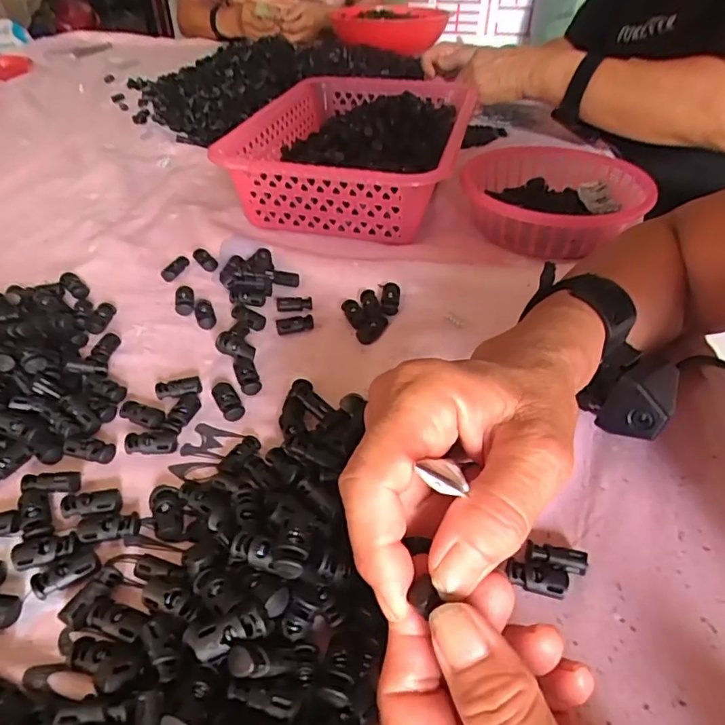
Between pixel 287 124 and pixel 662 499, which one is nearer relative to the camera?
pixel 662 499

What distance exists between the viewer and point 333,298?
0.42m

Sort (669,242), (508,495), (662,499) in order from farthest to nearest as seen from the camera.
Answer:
(669,242) > (662,499) > (508,495)

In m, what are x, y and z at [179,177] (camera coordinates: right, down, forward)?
(-0.203, -0.206, 0.587)

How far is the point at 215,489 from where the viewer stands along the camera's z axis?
0.28 meters

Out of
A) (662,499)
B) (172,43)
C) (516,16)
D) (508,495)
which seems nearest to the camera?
(508,495)

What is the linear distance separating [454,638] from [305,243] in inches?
15.39

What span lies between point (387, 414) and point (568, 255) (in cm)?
33.7

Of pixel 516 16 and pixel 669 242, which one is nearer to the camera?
pixel 669 242

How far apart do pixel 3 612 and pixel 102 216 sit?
0.41 metres

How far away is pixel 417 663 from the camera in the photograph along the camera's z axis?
0.17 metres

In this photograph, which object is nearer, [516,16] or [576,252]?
[576,252]

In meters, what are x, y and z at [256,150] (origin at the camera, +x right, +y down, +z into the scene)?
(-0.106, -0.212, 0.528)

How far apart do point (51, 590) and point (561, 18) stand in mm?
2095

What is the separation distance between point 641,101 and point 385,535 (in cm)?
57.5

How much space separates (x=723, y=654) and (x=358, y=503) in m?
0.18

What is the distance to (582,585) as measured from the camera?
0.25 m

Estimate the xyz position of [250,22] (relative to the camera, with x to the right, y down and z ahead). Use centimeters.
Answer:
(-22.6, -68.5, 106.3)

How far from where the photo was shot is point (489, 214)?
0.46m

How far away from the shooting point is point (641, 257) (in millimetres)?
334

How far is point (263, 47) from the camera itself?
741 millimetres

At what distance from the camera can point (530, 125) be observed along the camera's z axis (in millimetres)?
739

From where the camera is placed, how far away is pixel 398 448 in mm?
176
